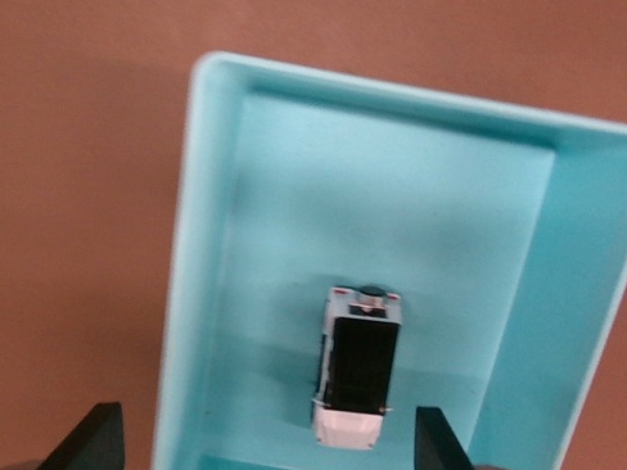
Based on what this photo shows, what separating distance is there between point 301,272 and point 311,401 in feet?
0.357

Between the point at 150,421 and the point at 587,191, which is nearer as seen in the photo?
the point at 587,191

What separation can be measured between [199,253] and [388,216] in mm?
139

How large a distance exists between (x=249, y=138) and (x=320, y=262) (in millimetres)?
104

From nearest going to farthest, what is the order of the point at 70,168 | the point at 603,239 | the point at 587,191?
the point at 603,239, the point at 587,191, the point at 70,168

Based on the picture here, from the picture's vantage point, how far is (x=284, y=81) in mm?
288

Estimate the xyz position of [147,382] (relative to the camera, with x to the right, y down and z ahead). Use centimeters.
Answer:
(-13.4, 11.9, 39.7)

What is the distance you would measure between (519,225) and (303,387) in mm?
206

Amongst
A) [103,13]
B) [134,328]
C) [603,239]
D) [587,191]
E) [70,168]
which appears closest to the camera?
[603,239]

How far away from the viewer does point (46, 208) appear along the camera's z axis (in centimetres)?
36.3

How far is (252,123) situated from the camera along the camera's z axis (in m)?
0.345

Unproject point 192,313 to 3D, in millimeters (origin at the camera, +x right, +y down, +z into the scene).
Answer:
(-76, 49, 309)

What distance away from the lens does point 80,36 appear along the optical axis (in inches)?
13.15

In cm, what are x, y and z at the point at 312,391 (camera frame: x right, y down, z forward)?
(-0.1, 12.5, 39.6)

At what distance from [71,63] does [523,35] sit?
1.008ft

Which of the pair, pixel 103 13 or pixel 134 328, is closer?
pixel 103 13

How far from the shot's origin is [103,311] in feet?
1.256

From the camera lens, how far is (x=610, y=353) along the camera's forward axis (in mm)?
388

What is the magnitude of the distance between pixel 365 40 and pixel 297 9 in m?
0.050

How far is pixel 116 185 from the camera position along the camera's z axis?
0.359 meters

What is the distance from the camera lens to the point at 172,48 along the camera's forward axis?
33.6 cm

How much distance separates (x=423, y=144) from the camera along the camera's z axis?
0.348 m

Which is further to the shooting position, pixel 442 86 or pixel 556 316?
pixel 442 86
